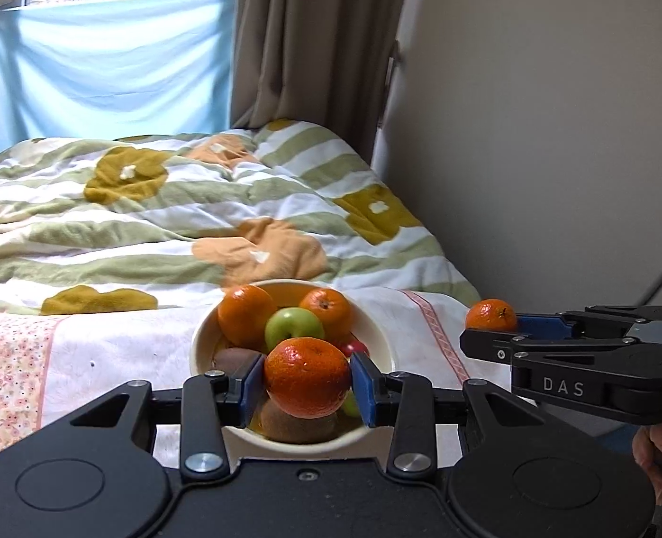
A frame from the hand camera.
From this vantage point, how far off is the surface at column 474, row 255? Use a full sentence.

In this image, the depth of the surface at column 474, row 255 is roughly 1.031 m.

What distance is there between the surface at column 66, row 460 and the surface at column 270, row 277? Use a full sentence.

Measured in 3D, the distance from the surface at column 66, row 460 to the surface at column 270, row 277 is 0.653 m.

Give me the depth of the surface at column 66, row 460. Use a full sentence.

The camera is separated from the surface at column 66, row 460 by 0.049 m.

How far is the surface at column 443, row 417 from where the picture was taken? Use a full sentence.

The scene depth at the surface at column 443, row 417 is 0.096 m.

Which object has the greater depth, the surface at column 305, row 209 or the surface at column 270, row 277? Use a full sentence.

Measured from the camera, the farther of the surface at column 305, row 209 and the surface at column 270, row 277 is the surface at column 305, row 209.

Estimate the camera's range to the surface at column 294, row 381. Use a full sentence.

From the viewpoint of this photo, the surface at column 294, row 381 is 0.124 m away.

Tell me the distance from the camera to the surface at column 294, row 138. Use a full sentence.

The image puts the surface at column 294, row 138 at a depth of 1.103 m.

